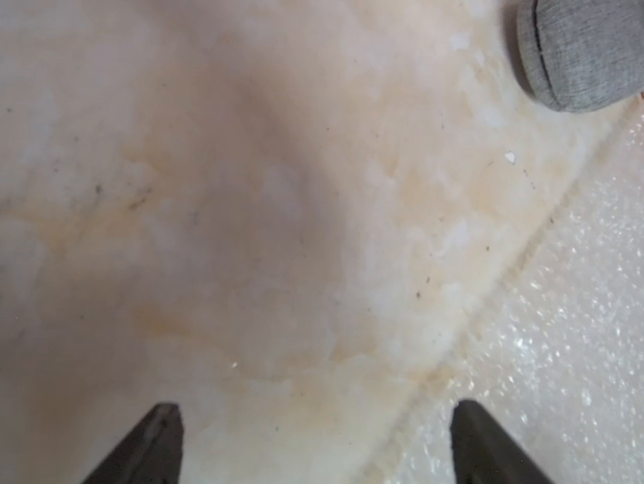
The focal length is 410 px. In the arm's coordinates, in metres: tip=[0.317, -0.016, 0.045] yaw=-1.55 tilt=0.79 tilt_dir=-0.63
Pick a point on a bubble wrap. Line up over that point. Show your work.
Bubble wrap: pixel (609, 354)
Where the gripper would land: (254, 385)
Error right in the picture ~ 0.207 m
Error up in the picture ~ -0.016 m (measured parallel to the ground, though from here the point appears above the landing spot)
Picture right, in the arm's axes = (cos(yaw), sin(yaw)) = (cos(-1.55), sin(-1.55)) = (0.021, -1.000)
Picture up, in the arm's axes = (-sin(yaw), cos(yaw)) = (1.000, 0.021)
Move = error right * picture right + error up * picture up = 0.207 * (0.021, -1.000) + (-0.016) * (1.000, 0.021) = (-0.012, -0.207) m
Target = tip + move = (0.317, -0.016) + (-0.012, -0.207) = (0.305, -0.223) m
Distance to move = sqrt((-0.012)**2 + (-0.207)**2) = 0.207 m
Lined up before moving (within 0.02 m)? 0.207 >= 0.02, so no
